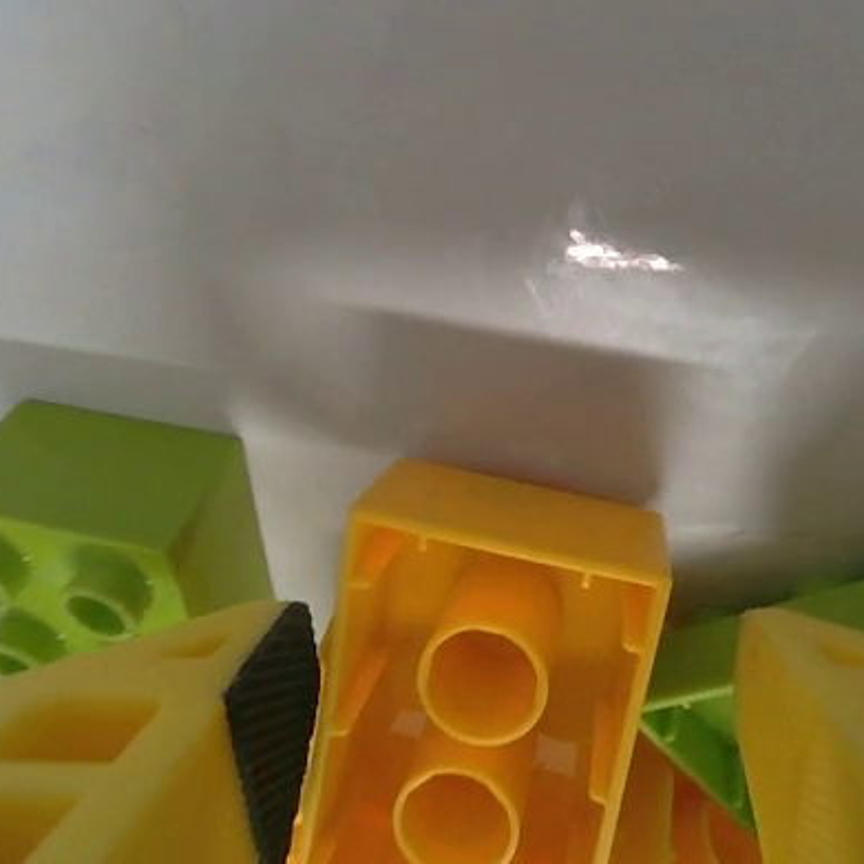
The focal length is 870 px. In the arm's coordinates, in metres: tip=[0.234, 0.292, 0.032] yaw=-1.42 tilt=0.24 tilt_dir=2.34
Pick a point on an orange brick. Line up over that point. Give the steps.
Orange brick: at (493, 610)
Where the gripper would land: (523, 644)
Gap right in the image ≈ -0.003 m
Gap up in the image ≈ 0.009 m
Image right, in the arm's axes = (cos(yaw), sin(yaw)) = (cos(-1.42), sin(-1.42)) = (0.150, -0.989)
Image up, in the arm's axes = (-sin(yaw), cos(yaw)) = (0.989, 0.150)
Move = gap right · image right + gap up · image up = -0.003 · (0.150, -0.989) + 0.009 · (0.989, 0.150) = (0.008, 0.004) m
Target = tip + move = (0.234, 0.292) + (0.008, 0.004) = (0.242, 0.296) m
Distance to move = √(0.008² + 0.004²) = 0.009 m
Lined up to begin with (within 0.02 m)? 0.009 < 0.02, so yes
